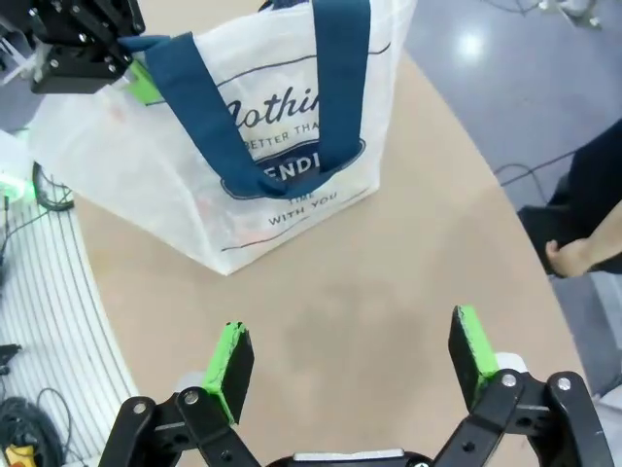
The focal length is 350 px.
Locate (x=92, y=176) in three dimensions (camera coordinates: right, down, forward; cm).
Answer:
(-17.9, -5.2, 24.5)

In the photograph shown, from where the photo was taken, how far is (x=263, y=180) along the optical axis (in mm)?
304

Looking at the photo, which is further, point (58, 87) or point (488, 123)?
point (488, 123)

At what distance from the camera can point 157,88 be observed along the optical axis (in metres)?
0.205

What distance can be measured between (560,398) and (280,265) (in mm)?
394

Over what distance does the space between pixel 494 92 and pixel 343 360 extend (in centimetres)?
151.4

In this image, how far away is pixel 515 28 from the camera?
1464mm

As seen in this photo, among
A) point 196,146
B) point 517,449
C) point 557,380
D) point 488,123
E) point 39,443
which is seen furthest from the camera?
point 488,123

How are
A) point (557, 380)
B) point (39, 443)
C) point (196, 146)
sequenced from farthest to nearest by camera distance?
point (39, 443)
point (196, 146)
point (557, 380)

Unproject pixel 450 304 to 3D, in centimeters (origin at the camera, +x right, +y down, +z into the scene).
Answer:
(18.3, 8.4, 43.5)

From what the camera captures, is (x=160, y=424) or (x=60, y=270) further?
(x=60, y=270)

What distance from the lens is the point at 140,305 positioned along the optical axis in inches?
17.62

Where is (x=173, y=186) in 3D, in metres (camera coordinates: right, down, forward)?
(-0.123, -0.048, 0.292)

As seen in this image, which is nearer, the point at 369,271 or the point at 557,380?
the point at 557,380

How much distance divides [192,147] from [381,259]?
0.916 ft

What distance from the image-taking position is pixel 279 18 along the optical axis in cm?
19.8

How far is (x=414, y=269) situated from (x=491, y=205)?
0.502 feet

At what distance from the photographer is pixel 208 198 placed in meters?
0.322

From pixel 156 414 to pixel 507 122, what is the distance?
1.686 metres

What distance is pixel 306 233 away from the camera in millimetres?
458

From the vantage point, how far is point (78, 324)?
588 millimetres

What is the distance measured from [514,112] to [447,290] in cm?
137.3

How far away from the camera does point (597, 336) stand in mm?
1166
